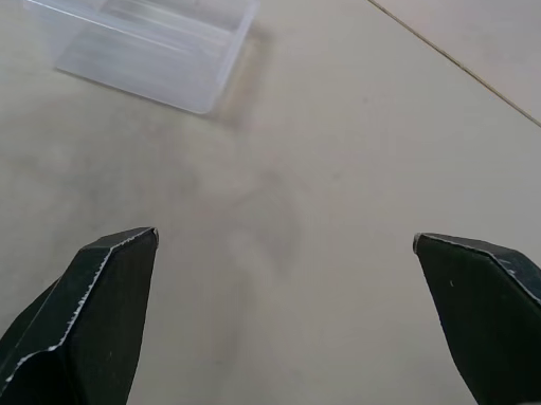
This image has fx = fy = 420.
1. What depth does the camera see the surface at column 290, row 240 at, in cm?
about 20.2 centimetres
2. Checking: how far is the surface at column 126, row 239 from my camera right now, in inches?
about 3.3 inches
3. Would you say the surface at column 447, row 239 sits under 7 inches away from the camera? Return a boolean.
true
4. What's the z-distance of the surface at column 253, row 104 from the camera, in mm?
about 250 millimetres
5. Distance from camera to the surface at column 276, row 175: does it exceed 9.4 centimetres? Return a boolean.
true
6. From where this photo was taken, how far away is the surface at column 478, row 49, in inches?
about 13.3 inches
